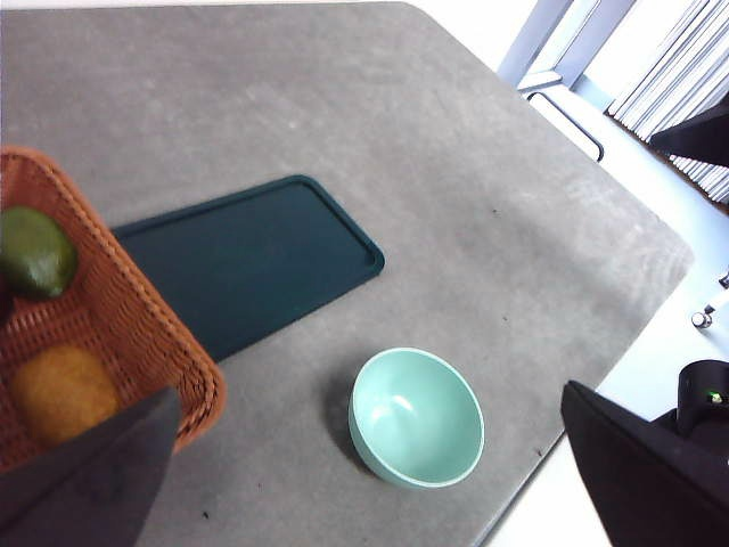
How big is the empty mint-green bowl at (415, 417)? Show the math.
True size ≈ 12.2 cm
Opposite edges: (416, 349), (416, 488)
Size in pixels = 488 - 349 = 139 px
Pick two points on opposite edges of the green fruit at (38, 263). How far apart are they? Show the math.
True size ≈ 6.8 cm
Opposite edges: (38, 211), (38, 300)
Size in pixels = 300 - 211 = 89 px
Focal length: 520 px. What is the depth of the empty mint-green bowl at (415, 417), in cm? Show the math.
Depth = focal length * true size / size in pixels = 520 * 12.2 / 139 = 45.6 cm
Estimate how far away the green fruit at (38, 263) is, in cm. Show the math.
Depth = focal length * true size / size in pixels = 520 * 6.8 / 89 = 39.7 cm
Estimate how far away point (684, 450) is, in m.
0.089
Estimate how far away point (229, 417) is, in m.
0.420
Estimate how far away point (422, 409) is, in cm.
47.6
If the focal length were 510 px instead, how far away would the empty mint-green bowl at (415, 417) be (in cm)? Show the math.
Depth = focal length * true size / size in pixels = 510 * 12.2 / 139 = 44.8 cm
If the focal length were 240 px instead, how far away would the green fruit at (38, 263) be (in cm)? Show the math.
Depth = focal length * true size / size in pixels = 240 * 6.8 / 89 = 18.3 cm
